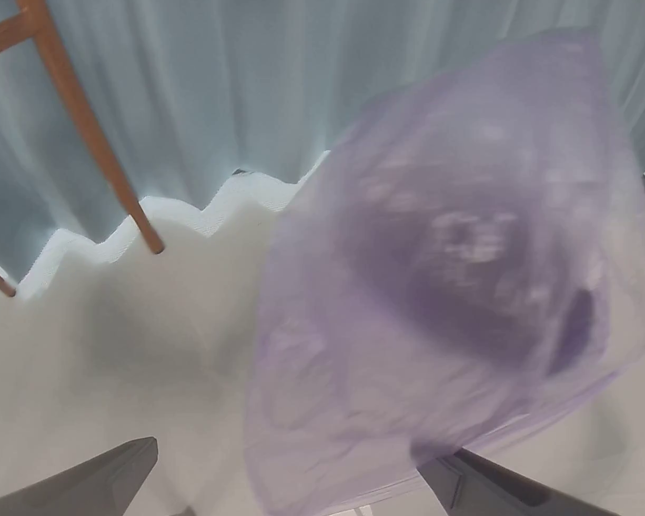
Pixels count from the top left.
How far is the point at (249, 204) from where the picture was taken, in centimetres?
56.1
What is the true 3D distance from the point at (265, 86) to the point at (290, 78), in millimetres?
48
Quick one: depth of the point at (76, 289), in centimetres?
39.1
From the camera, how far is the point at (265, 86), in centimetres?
41.0
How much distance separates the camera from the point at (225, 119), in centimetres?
46.0
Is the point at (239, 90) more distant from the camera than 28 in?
Nope.
